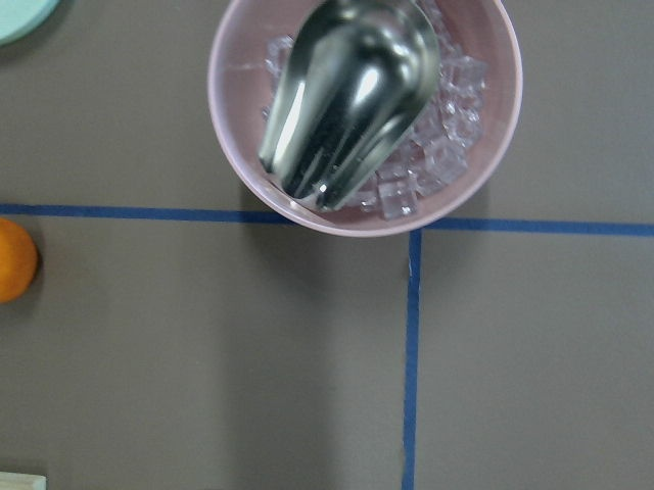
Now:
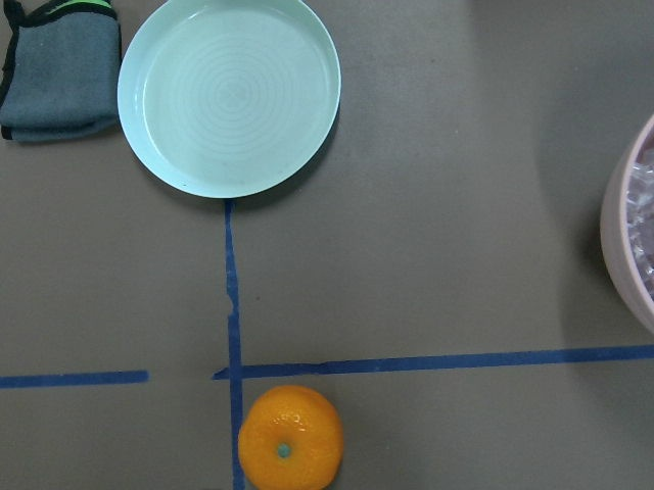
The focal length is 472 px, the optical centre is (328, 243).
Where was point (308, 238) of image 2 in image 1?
[38, 95]
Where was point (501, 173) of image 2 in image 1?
[210, 50]
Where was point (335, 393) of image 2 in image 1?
[43, 232]
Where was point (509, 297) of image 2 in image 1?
[199, 161]
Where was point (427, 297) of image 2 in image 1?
[131, 156]
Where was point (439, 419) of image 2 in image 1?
[126, 260]
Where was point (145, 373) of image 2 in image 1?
out of view
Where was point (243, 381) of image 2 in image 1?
out of view
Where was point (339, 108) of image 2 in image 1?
out of view
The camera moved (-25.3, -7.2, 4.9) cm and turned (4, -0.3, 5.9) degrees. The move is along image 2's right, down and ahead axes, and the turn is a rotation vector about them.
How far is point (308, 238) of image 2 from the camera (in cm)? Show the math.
Same point in image 1: (38, 95)
Lens distortion: small
Corrected for the turn = (38, 95) rotated by (-4, 0.3, -5.9) degrees = (35, 160)
Disparity in x = 35 - 308 = -273 px
Pixels from centre = 35 - 328 = -293 px
Depth = (focal length × move right - pixels from centre × move ahead) / disparity = (472 × (-25.3) - (-293) × 4.9) / (-273) = (-11941.6 - (-1435.7)) / (-273) = -10505.9 / (-273) = 38.5 cm
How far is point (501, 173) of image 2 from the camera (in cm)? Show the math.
Same point in image 1: (210, 50)
Lens distortion: small
Corrected for the turn = (210, 50) rotated by (-4, 0.3, -5.9) degrees = (198, 100)
Disparity in x = 198 - 501 = -303 px
Pixels from centre = 198 - 328 = -130 px
Depth = (focal length × move right - pixels from centre × move ahead) / disparity = (472 × (-25.3) - (-130) × 4.9) / (-303) = (-11941.6 - (-637)) / (-303) = -11304.6 / (-303) = 37.3 cm
